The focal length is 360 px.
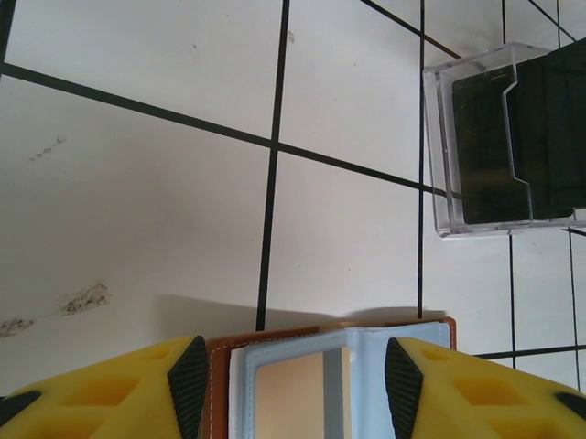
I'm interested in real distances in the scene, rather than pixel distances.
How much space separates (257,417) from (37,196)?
0.359 feet

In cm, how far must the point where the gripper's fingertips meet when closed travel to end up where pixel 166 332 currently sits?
5.9

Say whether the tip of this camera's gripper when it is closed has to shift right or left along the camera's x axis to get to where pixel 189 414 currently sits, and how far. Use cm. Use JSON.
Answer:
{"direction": "left", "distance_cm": 2.5}

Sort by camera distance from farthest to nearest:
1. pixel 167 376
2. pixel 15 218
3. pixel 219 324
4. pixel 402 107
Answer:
pixel 402 107
pixel 219 324
pixel 15 218
pixel 167 376

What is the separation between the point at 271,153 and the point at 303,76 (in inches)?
1.77

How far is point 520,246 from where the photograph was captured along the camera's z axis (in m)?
0.269

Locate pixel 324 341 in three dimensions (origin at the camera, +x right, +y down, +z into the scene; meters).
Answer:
(0.014, 0.052, 0.156)

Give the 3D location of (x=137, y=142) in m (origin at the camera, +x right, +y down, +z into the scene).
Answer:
(-0.056, -0.029, 0.131)

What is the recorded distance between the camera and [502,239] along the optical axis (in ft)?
0.843

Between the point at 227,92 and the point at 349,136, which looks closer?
the point at 227,92

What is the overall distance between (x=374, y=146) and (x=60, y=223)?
0.150 m

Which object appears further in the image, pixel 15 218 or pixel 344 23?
pixel 344 23

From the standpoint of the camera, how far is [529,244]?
0.277m

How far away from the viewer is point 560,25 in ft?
1.149

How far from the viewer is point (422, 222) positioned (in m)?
0.211

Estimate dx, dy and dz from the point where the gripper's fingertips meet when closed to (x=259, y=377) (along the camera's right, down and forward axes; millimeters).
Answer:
(-14, 25, 44)

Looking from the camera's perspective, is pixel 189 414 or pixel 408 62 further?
pixel 408 62

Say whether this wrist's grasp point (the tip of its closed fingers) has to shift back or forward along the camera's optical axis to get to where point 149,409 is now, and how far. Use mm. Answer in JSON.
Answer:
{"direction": "back", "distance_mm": 33}

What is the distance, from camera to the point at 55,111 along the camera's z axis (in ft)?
0.389

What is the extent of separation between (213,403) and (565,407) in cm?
10.6

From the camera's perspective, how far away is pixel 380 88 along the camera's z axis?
0.668 ft

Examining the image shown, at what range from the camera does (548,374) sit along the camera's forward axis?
0.273 meters

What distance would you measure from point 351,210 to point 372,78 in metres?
0.078

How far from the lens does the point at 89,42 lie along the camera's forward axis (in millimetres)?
126

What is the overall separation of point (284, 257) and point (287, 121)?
0.206ft

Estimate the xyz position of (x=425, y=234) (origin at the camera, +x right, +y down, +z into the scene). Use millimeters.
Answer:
(78, 8, 211)

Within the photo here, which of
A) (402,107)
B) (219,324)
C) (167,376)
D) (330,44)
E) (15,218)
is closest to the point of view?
(167,376)
